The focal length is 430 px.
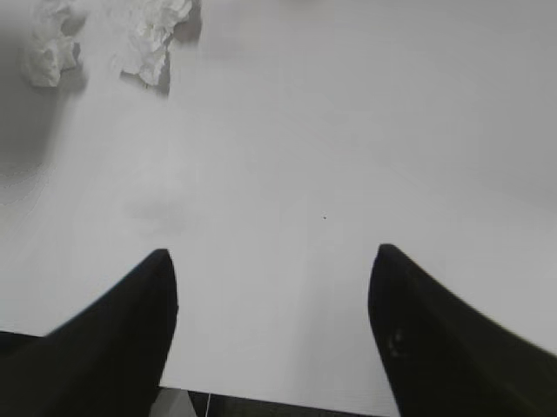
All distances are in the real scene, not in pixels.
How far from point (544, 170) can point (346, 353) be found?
24.1 cm

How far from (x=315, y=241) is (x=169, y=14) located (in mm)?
227

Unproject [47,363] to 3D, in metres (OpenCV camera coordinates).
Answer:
(-0.037, 0.027, 0.068)

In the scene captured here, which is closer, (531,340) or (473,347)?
(473,347)

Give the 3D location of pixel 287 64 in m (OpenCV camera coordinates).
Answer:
(0.007, -0.117, 0.390)

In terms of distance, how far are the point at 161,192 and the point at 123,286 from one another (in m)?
0.281

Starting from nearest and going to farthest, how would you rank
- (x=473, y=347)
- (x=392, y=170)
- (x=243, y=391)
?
(x=473, y=347), (x=243, y=391), (x=392, y=170)

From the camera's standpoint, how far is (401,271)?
10.1 centimetres

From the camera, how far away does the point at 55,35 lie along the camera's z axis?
0.360 meters

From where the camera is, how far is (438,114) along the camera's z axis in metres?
0.391

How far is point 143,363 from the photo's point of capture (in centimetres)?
9.4

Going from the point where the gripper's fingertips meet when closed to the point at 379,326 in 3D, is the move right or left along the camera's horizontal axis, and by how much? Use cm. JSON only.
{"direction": "right", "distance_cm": 2.7}

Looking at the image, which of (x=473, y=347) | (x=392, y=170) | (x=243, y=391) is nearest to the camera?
(x=473, y=347)

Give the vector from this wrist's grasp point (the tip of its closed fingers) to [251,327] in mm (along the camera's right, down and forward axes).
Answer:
(-22, 86, 232)

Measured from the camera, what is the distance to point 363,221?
372mm

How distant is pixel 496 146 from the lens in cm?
38.9

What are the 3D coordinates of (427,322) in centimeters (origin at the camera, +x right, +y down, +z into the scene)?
(2.9, 2.5, 8.4)

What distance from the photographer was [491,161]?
1.269 feet

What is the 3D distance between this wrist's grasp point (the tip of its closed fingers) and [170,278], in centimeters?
2.9

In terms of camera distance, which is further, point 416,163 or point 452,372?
point 416,163

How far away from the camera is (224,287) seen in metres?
0.357

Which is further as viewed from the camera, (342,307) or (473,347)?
(342,307)

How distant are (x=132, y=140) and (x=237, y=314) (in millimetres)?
175

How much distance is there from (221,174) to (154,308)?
0.276 m

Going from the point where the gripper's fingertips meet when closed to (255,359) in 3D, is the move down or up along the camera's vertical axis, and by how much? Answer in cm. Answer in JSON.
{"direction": "down", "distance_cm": 11.0}

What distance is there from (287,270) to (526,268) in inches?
8.18

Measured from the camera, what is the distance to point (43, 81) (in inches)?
14.17
